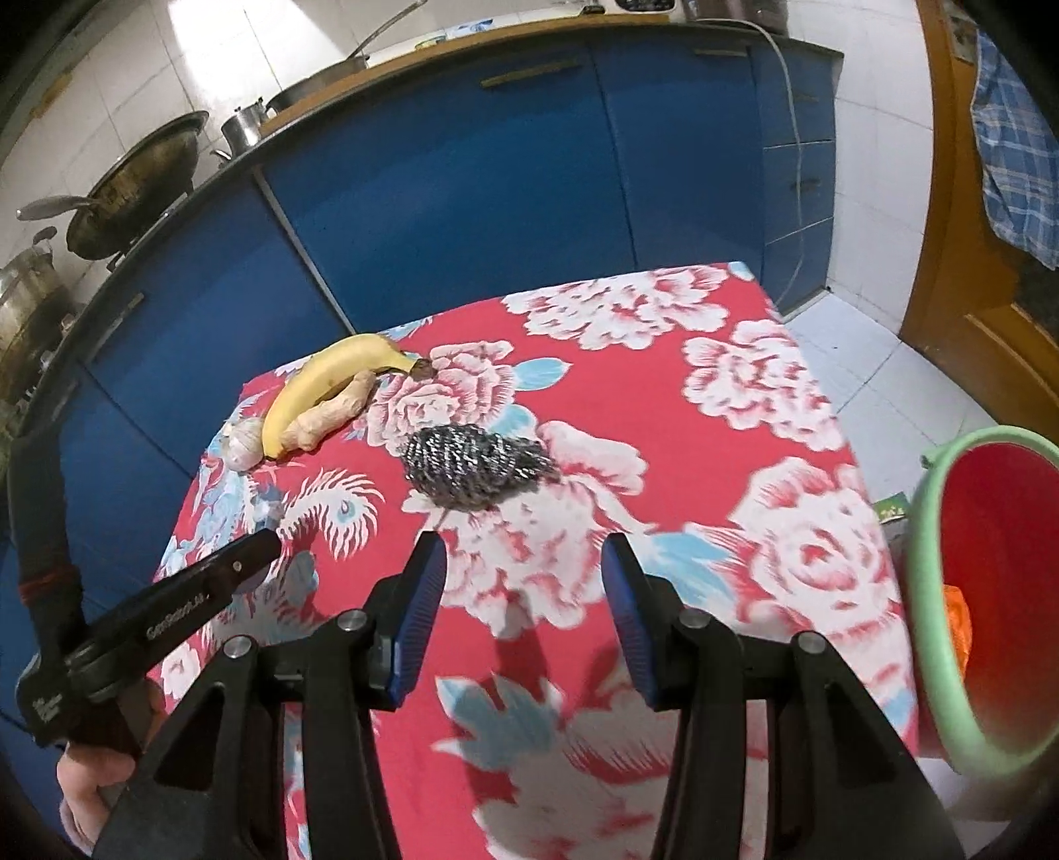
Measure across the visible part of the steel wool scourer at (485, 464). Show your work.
Actual size ≈ 7.3 cm
Opposite edges: (404, 473), (550, 457)
Size in the image = √((550 − 404)² + (473 − 457)²) = 147 px
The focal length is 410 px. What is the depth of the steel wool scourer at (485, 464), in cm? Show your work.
Distance from the camera = focal length × actual size / size in the image = 410 × 7.3 / 147 = 20.4 cm
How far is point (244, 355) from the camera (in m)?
0.46
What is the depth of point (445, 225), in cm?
48.1
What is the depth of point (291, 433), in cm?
28.0
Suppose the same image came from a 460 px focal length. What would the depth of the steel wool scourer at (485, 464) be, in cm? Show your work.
Distance from the camera = focal length × actual size / size in the image = 460 × 7.3 / 147 = 22.8 cm
